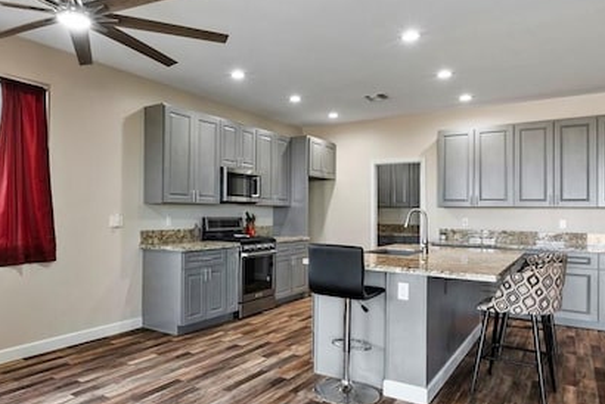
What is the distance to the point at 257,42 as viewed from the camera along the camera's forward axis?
4.03m

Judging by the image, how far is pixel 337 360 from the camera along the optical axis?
352cm

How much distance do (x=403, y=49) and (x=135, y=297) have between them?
3721 mm

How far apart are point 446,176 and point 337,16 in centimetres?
350

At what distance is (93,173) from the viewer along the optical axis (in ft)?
14.4

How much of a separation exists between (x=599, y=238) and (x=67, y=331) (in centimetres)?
617

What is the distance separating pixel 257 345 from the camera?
4304 mm

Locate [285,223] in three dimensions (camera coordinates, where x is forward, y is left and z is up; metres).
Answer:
(7.23, 0.30, -0.35)

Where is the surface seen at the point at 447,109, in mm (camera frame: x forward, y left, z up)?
(6719, -2033, 1298)

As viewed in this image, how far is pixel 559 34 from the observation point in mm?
4015

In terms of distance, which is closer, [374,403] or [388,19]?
[374,403]

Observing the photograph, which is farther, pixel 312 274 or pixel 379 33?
pixel 379 33

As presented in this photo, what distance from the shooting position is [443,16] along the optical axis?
3.62 meters

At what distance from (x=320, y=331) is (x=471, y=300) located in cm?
170

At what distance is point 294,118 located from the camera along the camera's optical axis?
7.30 metres

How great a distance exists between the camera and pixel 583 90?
574 cm

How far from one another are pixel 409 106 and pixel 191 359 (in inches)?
178

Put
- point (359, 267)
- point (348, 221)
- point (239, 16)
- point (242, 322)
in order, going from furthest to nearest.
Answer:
point (348, 221) > point (242, 322) > point (239, 16) > point (359, 267)

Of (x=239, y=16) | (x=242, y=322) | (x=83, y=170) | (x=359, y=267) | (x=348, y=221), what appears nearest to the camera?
(x=359, y=267)

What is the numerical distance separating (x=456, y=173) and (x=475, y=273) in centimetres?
370

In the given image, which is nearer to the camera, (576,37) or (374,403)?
(374,403)

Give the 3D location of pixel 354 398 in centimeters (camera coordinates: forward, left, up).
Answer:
(314, -36, -138)

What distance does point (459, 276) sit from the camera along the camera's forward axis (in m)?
2.86
